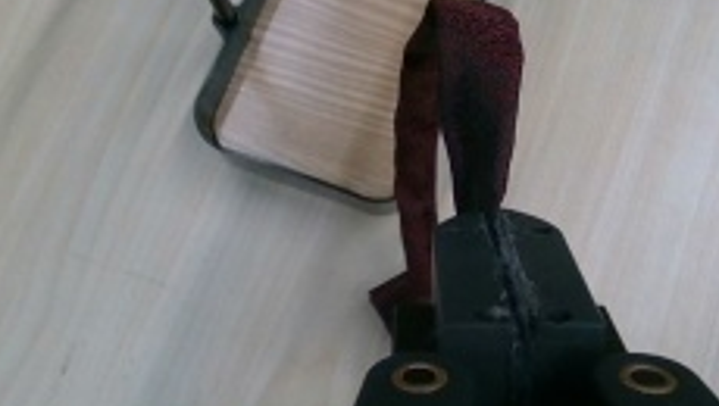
### Looking at this photo, what's the depth of the tray at (373, 10)? (in cm) Round it.
31 centimeters

### the depth at the spot at (379, 42)? (in cm) Round it.
31 centimeters

### I'm trying to tell which is farther from the camera, the dark red strap at (467, 85) or the spot at (651, 154).
The spot at (651, 154)

### Tell me the distance from the viewpoint to the spot at (370, 217). (in cm) Round it.
30 centimeters

### In three-dimensional space, how far apart are the dark red strap at (467, 85) and the tray at (373, 10)? (in cm) Round it.
20 centimeters

### depth of the spot at (207, 98)
(in cm) Round it.
29 centimeters

### distance camera the spot at (711, 14)
(in cm) Round it.
31 centimeters

